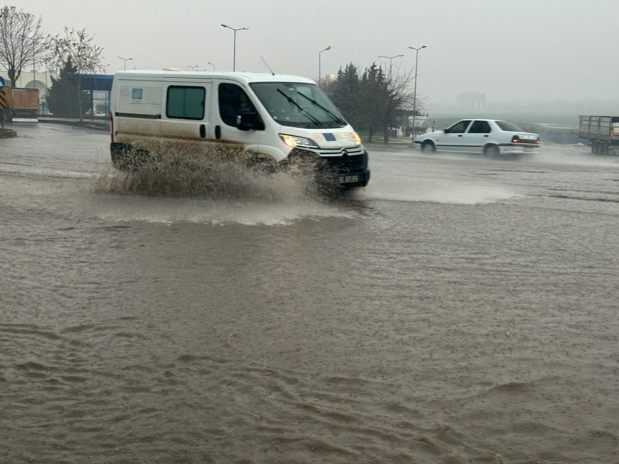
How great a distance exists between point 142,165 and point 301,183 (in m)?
2.92

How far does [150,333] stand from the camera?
4758mm

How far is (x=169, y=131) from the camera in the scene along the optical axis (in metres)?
11.8

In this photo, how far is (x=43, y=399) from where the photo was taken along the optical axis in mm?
3704

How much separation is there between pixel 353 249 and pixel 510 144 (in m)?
17.9

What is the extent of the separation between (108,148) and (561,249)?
60.7 ft

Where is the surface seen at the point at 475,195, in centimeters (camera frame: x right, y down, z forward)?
(285, -63, 1274)

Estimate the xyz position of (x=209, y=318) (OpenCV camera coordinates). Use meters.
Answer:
(-0.69, 0.60, 5.15)

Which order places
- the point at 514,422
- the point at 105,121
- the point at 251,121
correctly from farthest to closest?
the point at 105,121 > the point at 251,121 > the point at 514,422

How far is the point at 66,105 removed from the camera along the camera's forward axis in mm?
78194

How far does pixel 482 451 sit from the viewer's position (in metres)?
3.23

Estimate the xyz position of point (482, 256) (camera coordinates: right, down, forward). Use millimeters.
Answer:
(1727, 242, 7425)

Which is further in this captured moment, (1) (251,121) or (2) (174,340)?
(1) (251,121)

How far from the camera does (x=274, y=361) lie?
4.30m

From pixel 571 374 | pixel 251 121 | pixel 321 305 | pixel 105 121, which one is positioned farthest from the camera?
pixel 105 121

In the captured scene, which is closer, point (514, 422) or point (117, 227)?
point (514, 422)

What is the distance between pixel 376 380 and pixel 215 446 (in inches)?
44.0

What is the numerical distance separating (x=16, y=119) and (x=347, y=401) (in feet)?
160

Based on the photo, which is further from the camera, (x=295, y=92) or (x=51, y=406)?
(x=295, y=92)

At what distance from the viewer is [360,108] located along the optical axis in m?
61.8

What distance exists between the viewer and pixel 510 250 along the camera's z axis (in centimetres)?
774

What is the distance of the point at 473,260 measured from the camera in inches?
284

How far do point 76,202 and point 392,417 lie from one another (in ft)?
26.3
